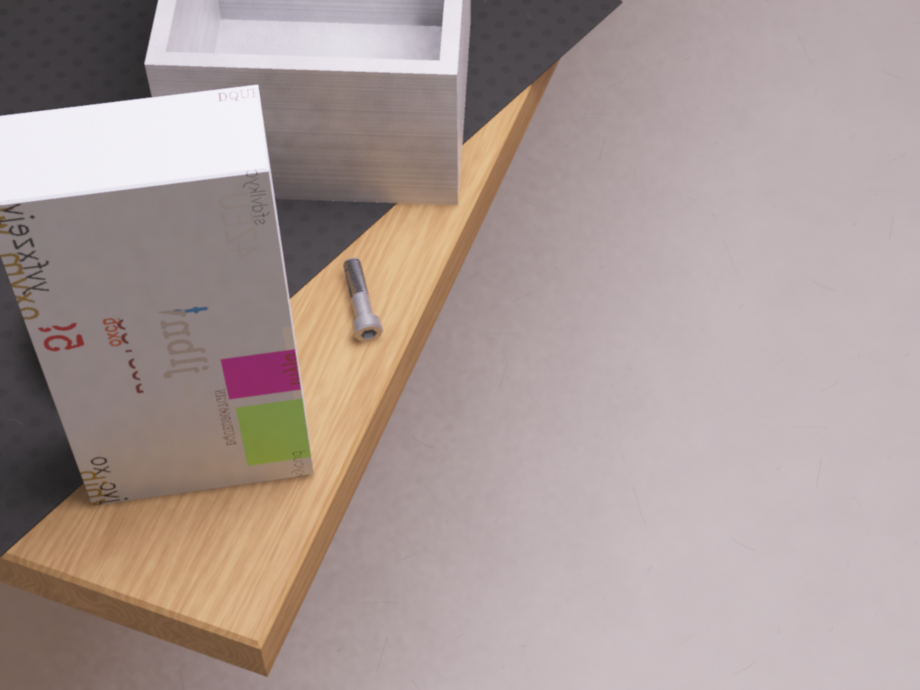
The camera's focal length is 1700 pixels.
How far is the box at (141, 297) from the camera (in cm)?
56.2
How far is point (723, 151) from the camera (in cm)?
159.1
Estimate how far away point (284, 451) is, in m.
0.66
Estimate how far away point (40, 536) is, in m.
0.66
